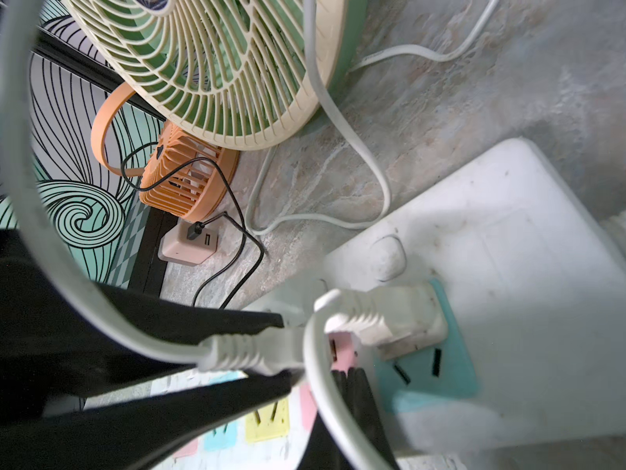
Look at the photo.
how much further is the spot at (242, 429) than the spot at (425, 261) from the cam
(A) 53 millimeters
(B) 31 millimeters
A
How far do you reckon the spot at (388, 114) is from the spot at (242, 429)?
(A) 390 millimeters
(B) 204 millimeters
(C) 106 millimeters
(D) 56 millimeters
B
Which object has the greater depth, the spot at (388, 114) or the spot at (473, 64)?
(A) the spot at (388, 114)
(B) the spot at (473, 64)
A
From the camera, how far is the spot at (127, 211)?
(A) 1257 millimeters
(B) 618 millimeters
B
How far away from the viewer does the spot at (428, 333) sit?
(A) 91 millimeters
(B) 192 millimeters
A
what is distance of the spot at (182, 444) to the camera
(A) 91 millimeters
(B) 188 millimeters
A
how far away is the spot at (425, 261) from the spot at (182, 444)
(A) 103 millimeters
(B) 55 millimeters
A
